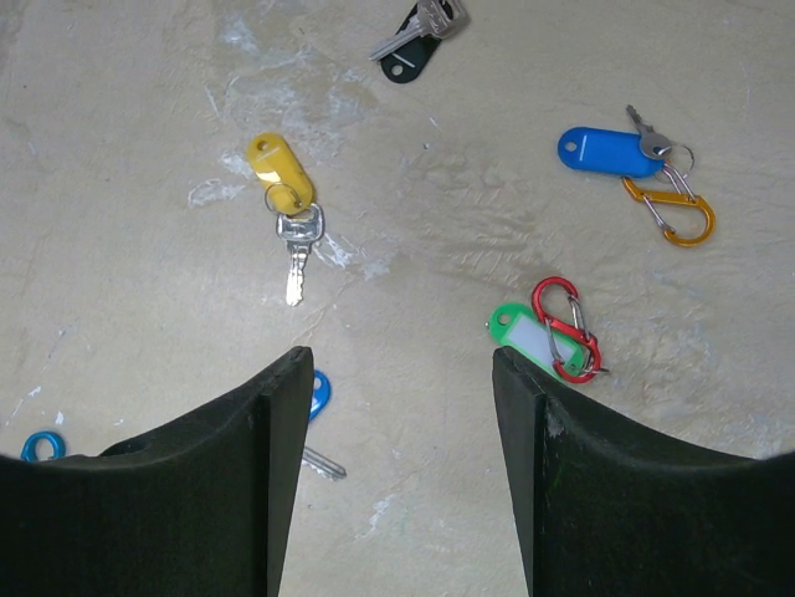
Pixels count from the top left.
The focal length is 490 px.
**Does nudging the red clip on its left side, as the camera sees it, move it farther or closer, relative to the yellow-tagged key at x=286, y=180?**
farther

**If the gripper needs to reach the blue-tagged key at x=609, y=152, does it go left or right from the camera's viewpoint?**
right

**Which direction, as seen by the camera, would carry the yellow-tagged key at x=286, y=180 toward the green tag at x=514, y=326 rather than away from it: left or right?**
right

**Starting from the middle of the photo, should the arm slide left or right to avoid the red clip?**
left

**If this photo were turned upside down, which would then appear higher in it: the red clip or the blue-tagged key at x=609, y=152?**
the red clip

